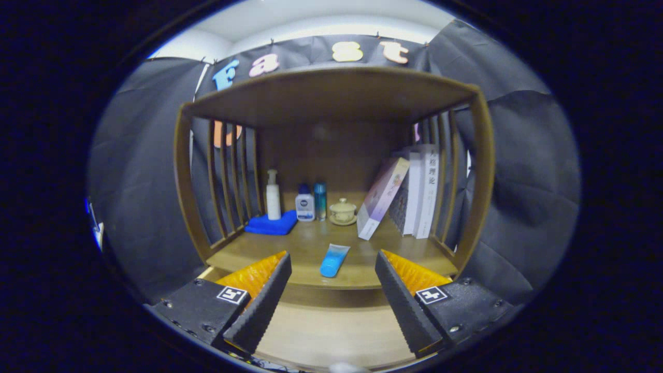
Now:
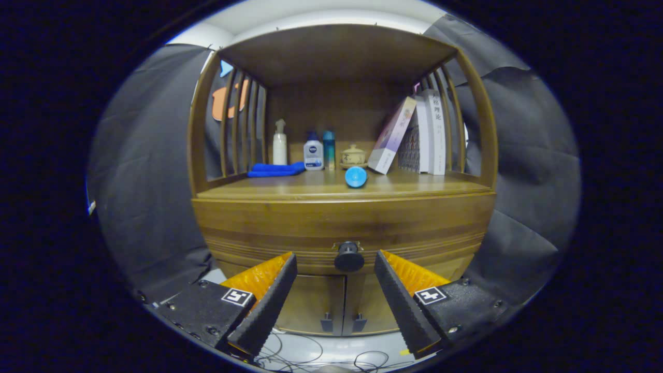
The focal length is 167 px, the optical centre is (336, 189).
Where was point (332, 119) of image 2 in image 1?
[324, 167]
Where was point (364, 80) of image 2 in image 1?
[364, 117]
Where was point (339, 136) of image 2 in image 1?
[330, 187]
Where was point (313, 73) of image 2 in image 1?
[299, 113]
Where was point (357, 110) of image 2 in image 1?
[354, 158]
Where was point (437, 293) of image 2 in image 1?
on the gripper
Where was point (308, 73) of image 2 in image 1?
[293, 114]
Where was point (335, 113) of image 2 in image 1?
[328, 162]
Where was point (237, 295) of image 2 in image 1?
on the gripper
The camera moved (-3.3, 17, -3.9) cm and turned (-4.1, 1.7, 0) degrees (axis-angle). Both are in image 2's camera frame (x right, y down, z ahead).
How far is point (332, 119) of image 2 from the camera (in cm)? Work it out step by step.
Match in image 1: (324, 167)
Lens distortion: too large to triangulate
Depth ≈ 50.5 cm
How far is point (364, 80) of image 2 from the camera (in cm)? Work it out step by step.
Match in image 1: (364, 117)
Lens distortion: too large to triangulate
Depth ≈ 44.7 cm
